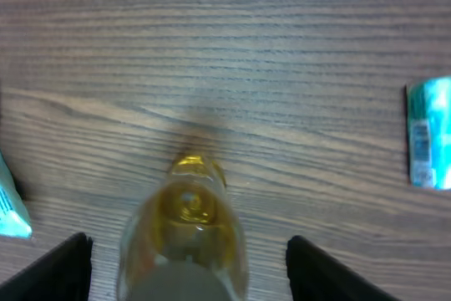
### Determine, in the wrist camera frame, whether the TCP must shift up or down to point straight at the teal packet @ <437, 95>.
up

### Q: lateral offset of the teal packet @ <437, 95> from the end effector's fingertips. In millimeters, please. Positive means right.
157

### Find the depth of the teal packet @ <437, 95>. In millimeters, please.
175

